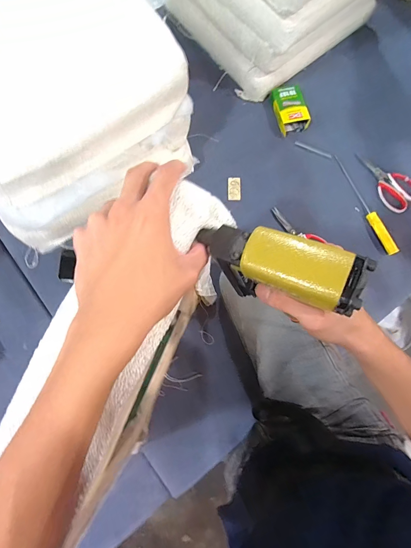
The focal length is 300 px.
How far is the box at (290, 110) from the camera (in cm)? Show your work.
Opposite edges: (282, 86), (298, 131)
True size: about 13.0 cm
Apparent size = sqrt((298 - 282)^2 + (131 - 86)^2) = 48 px
Distance from the camera = focal length * true size / apparent size = 300 * 13.0 / 48 = 81.2 cm
